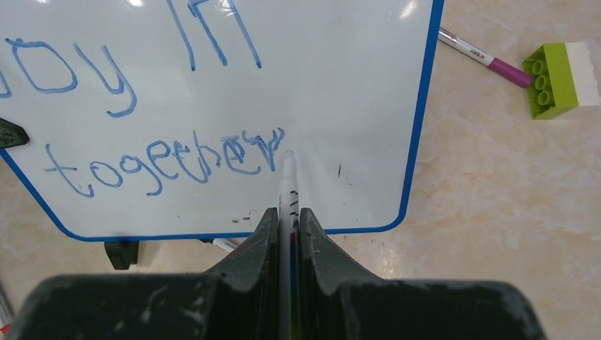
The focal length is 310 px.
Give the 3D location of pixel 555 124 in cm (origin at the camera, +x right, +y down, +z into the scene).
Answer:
(24.9, -4.7, 29.7)

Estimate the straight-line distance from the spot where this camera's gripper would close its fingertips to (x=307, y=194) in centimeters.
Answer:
8.4

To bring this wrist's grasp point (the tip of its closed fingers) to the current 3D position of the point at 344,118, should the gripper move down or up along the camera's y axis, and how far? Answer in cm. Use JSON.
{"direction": "up", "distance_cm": 5.4}

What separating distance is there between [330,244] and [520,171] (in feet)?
0.91

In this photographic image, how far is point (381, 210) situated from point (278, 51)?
0.14 m

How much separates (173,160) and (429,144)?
9.09 inches

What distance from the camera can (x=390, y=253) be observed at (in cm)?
27.8

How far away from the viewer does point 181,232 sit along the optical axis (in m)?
0.26

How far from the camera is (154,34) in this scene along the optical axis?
0.16 m

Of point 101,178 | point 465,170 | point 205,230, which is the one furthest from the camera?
point 465,170

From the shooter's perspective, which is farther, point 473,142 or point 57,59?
point 473,142

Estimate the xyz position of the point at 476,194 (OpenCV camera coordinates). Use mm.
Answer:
(165, 21, 286)

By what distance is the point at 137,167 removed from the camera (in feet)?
0.71

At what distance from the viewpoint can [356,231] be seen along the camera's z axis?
0.26 metres

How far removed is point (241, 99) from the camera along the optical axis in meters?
0.18

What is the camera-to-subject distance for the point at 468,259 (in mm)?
273

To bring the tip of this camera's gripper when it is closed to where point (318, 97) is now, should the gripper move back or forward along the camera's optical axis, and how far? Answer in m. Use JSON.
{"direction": "forward", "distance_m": 0.033}

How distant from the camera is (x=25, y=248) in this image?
0.29 m

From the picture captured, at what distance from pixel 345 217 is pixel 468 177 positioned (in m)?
0.13

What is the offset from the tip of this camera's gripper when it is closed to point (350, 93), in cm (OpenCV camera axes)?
(3.3, -6.6, 3.1)

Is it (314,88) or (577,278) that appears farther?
(577,278)

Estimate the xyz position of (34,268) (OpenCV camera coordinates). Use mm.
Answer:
(-253, 92, 288)

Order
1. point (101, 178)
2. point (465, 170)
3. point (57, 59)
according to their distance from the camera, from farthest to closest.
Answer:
1. point (465, 170)
2. point (101, 178)
3. point (57, 59)

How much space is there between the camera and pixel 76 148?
208mm

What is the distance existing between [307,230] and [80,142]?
0.18 metres

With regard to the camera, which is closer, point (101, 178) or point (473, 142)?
point (101, 178)

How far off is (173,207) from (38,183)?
0.331ft
